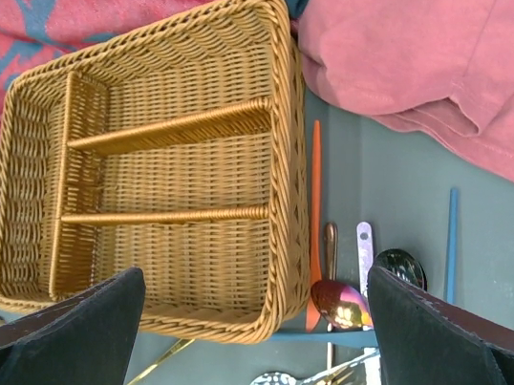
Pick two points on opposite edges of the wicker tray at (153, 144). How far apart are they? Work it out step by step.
Actual span ≈ 29.2 cm
Edge pixels: (149, 26), (149, 330)
Span in pixels = 330 − 26 = 304 px
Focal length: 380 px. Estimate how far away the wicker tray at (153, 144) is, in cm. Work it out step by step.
Distance from the camera = focal length × actual span / span in pixels = 380 × 29.2 / 304 = 36.5 cm
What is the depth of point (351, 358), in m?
0.31
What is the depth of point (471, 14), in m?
0.28
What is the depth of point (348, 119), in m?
0.33
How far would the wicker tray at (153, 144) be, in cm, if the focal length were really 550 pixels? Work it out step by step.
Distance from the camera = focal length × actual span / span in pixels = 550 × 29.2 / 304 = 52.8 cm
